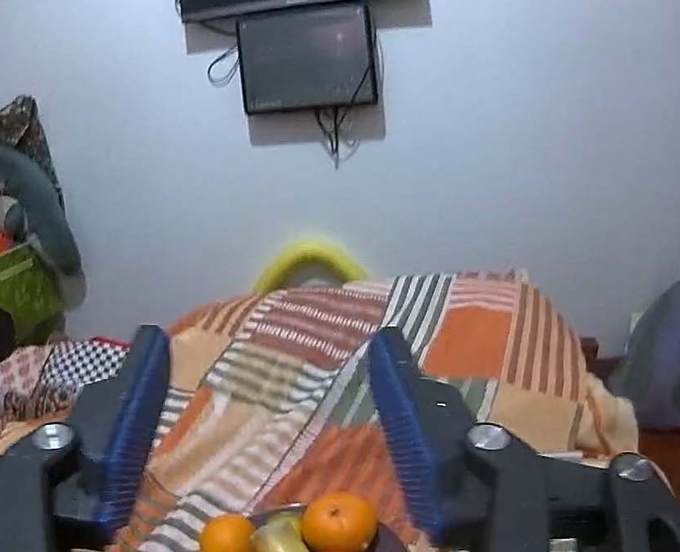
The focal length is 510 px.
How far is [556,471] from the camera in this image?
0.081 m

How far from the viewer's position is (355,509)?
16.51 inches

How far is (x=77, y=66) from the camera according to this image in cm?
146.9

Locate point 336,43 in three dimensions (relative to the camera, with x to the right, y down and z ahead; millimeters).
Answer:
(4, -637, 1300)

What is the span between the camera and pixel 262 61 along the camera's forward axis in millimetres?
1337

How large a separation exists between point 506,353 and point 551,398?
11.3 cm

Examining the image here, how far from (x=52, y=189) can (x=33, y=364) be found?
773mm

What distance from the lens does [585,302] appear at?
153.8cm

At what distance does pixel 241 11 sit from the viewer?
1.299m

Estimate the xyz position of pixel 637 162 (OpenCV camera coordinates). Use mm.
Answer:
(950, -318, 1370)

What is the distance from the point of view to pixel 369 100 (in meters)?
1.351

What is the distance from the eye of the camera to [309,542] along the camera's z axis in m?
0.409

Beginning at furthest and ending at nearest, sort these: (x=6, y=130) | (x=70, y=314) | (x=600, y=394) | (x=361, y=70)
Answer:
(x=70, y=314)
(x=6, y=130)
(x=361, y=70)
(x=600, y=394)

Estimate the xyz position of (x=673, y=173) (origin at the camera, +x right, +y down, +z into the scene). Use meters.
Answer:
(1.098, -0.287, 1.362)

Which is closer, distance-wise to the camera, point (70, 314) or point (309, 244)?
point (309, 244)

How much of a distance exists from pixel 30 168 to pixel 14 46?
506mm

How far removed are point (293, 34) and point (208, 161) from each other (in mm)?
488

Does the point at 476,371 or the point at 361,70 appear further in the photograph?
the point at 361,70

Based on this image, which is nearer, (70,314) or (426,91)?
(426,91)

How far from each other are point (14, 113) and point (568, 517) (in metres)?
1.905

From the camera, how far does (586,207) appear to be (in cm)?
143.8

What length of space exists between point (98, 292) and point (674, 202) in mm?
2052

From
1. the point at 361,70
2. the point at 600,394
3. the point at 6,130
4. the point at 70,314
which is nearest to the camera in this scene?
the point at 600,394
